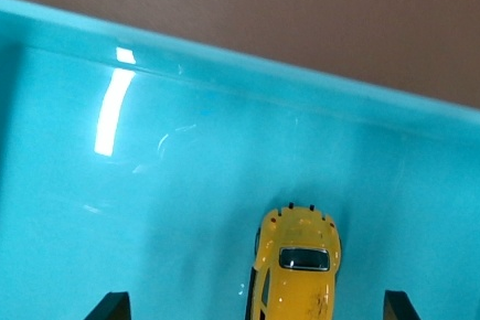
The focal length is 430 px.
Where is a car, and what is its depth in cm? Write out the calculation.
Location: (290, 315)
Endpoints: (250, 295), (333, 307)
Size in the image = sqrt((333 - 250)**2 + (307 - 295)**2) = 84 px
Real size ~ 4.2 cm
Distance = focal length * real size / size in the image = 430 * 4.2 / 84 = 21.5 cm
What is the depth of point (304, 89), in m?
0.176
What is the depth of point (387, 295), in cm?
14.5
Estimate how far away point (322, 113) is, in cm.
24.3
